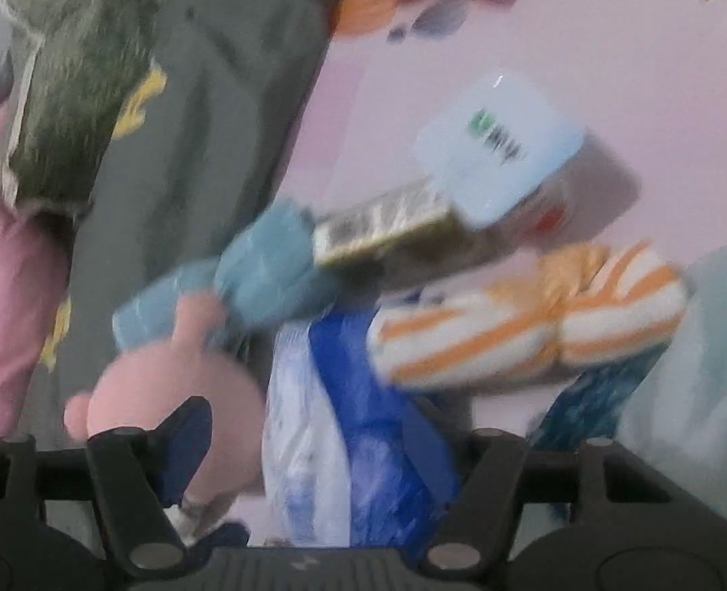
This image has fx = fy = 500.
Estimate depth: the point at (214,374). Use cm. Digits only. 24.8
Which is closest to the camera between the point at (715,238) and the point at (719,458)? point at (719,458)
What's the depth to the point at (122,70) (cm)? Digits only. 49.0
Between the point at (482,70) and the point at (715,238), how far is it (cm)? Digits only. 17.9
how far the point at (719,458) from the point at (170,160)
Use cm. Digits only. 35.6
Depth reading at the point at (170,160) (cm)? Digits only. 33.6
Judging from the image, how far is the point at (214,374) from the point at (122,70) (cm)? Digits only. 43.1
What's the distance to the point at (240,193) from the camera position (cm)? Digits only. 32.8
